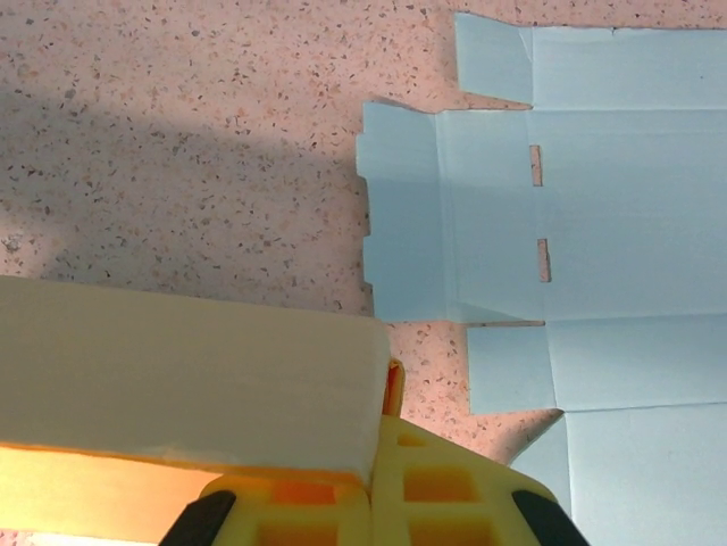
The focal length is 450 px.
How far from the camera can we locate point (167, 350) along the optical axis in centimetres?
8.1

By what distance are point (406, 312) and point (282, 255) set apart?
2.38 inches

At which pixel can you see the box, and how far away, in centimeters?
(183,377), 7.7 centimeters

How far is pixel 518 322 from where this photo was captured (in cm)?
20.1

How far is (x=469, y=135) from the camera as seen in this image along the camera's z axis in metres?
0.208

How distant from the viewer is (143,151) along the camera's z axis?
199 millimetres

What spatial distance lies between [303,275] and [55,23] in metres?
0.164

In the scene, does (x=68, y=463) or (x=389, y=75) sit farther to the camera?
(x=389, y=75)

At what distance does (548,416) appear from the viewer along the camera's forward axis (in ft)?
0.648

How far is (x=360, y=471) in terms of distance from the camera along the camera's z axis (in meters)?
0.068

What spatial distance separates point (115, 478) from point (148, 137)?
0.558 feet

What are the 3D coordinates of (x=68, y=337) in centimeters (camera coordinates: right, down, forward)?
(-5.5, 1.1, 8.2)

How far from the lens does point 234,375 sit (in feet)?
0.255

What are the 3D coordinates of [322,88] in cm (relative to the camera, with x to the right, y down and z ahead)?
(-2.0, -8.8, 20.7)

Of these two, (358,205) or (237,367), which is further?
(358,205)

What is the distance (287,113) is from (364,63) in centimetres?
4.4

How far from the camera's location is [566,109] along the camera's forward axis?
0.212m
